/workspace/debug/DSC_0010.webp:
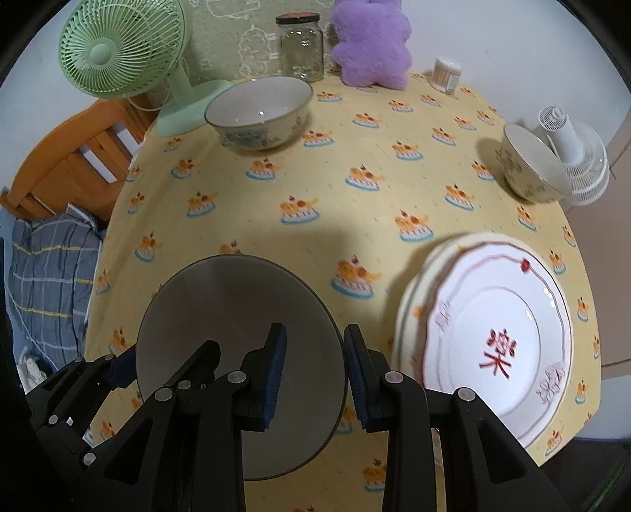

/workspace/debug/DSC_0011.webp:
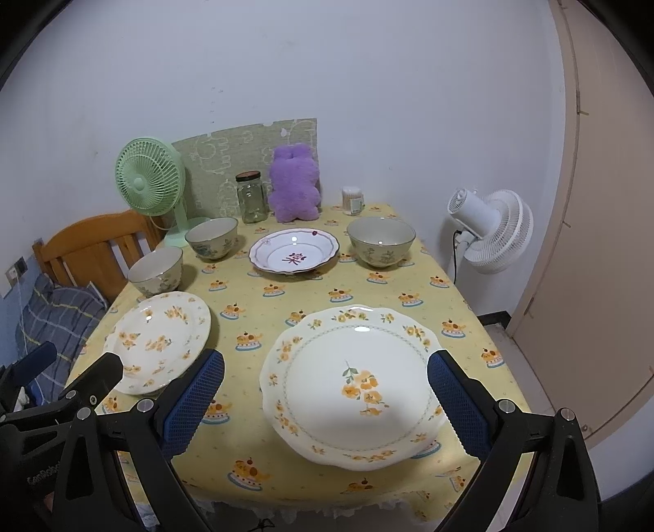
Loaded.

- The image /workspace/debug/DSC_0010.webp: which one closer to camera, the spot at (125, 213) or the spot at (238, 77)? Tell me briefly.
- the spot at (125, 213)
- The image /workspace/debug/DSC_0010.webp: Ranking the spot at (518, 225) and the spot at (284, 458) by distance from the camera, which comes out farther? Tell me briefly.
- the spot at (518, 225)
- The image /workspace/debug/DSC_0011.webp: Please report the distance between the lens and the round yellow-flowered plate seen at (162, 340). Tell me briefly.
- Roughly 33.2 cm.
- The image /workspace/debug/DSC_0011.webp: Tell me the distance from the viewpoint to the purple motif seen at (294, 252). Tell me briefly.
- The purple motif seen at (294, 252) sits about 52.6 cm away.
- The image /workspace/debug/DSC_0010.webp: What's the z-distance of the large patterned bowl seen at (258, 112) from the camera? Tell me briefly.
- 26.3 cm, roughly.
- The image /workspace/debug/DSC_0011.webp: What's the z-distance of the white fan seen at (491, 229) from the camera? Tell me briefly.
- Maybe 62.5 cm.
